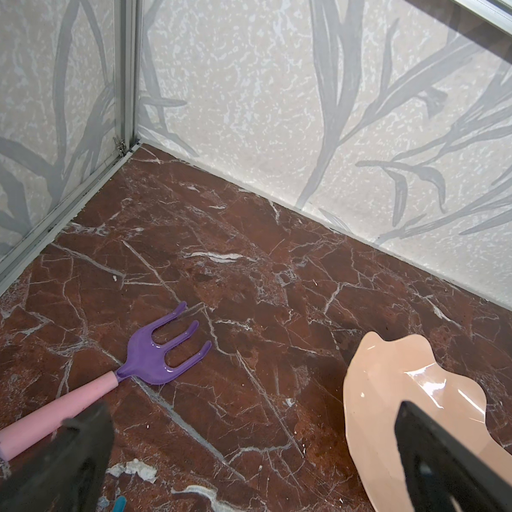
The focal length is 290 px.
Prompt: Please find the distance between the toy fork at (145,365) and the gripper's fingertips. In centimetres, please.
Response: I estimate 27.7 centimetres.

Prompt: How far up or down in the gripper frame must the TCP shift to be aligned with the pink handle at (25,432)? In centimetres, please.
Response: It's 16.0 centimetres down.

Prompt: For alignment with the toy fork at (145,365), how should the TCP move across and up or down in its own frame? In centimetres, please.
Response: You'd move 12.2 centimetres left and 16.8 centimetres down.

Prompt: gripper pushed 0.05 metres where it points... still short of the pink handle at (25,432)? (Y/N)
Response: Y

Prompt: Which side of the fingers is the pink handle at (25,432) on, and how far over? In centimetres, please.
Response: Around 20.1 centimetres left.

